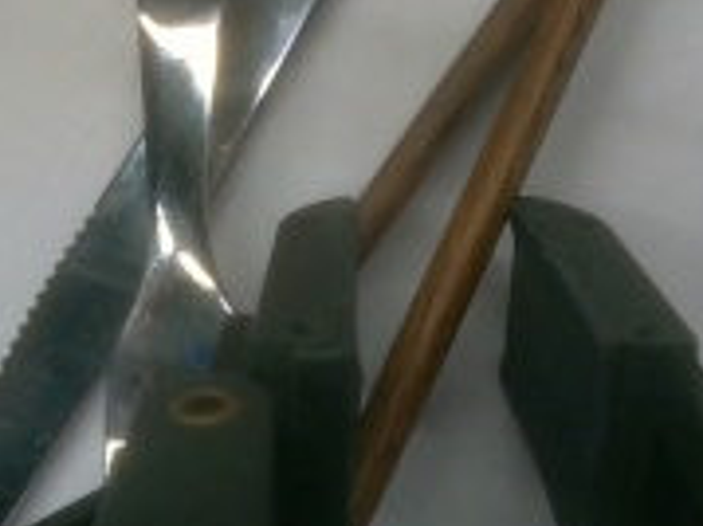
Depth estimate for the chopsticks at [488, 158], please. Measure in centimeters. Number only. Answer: 9.7
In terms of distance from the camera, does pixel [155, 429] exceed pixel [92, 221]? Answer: No
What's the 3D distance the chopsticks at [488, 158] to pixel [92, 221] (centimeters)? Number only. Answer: 5.1
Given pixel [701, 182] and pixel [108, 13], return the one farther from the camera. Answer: pixel [108, 13]
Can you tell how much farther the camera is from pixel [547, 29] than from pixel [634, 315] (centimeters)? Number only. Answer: 2.7
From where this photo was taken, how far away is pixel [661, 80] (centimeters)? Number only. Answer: 11.9
